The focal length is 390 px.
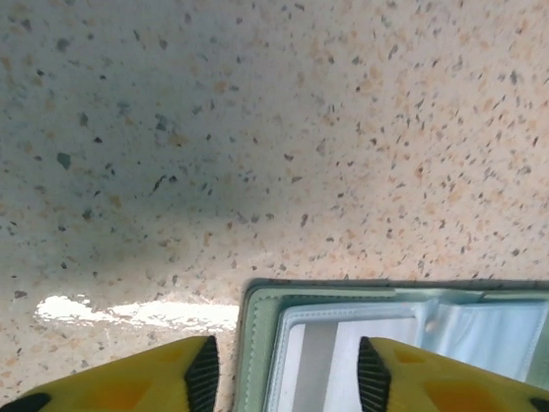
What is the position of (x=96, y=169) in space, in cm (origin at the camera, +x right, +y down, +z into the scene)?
(-4.9, -1.0, 10.6)

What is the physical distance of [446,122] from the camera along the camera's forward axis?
5.44 inches

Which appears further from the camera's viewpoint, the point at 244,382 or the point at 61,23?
the point at 244,382

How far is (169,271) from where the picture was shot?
0.390 feet

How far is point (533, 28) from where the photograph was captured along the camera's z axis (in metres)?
0.140

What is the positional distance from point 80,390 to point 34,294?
0.187 feet

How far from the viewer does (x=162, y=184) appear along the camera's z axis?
11.2cm

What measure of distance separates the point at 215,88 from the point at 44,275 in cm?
7.2

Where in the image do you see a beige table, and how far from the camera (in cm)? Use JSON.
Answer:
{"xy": [262, 99], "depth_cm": 11.6}

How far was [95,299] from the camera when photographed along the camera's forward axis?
0.114 meters

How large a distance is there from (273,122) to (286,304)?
2.41 inches

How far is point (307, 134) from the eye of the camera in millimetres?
123

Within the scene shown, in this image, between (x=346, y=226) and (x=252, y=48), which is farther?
(x=346, y=226)

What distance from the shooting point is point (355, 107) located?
0.126 meters

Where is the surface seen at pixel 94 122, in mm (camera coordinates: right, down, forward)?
(-48, -22, 103)

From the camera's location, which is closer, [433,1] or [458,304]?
[433,1]

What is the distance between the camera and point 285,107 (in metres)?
0.118

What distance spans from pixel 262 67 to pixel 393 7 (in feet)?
0.157
